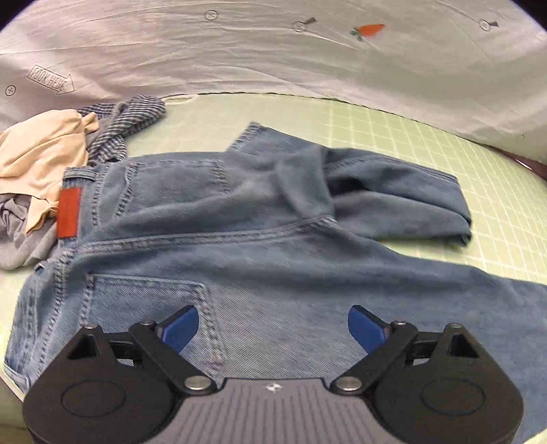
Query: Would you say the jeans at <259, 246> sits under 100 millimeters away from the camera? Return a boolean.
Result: false
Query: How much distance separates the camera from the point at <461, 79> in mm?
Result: Roughly 352 millimeters from the viewpoint.
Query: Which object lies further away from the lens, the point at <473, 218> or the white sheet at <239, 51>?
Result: It would be the white sheet at <239, 51>.
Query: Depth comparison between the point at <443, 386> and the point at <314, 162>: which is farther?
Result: That would be the point at <314, 162>.
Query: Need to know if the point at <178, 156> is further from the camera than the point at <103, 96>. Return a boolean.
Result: false
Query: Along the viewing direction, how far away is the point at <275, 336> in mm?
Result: Approximately 196 millimeters.
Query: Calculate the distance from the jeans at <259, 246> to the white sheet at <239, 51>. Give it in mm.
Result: roughly 487 millimeters
